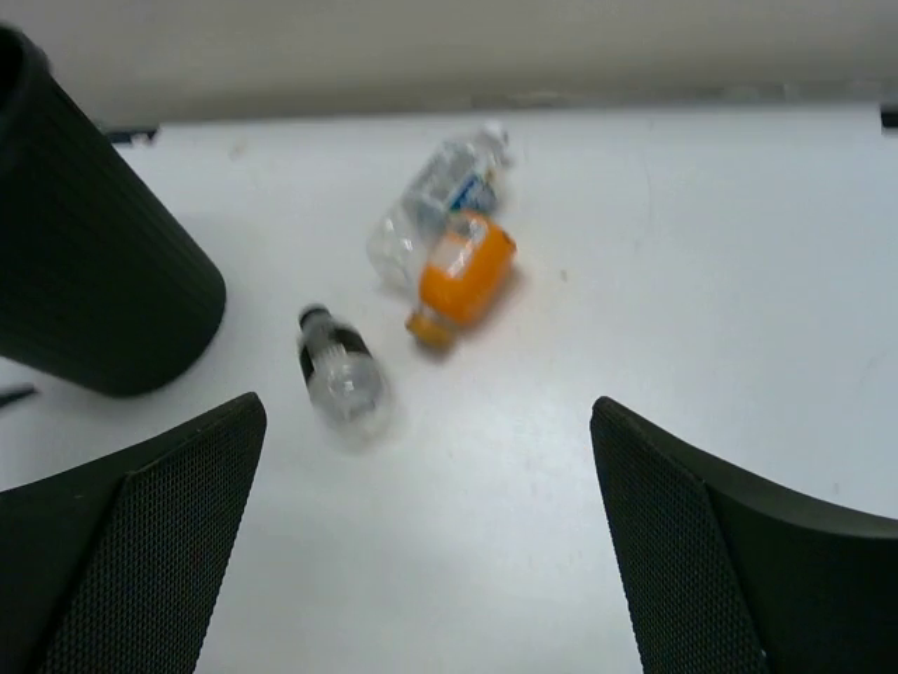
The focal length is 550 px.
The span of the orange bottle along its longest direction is 12 cm.
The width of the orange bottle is 7 cm.
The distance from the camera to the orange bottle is 47 cm.
